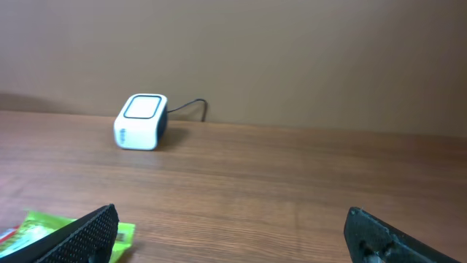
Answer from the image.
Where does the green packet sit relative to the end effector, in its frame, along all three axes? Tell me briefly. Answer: 232 mm left, 149 mm down and 139 mm forward, gripper frame.
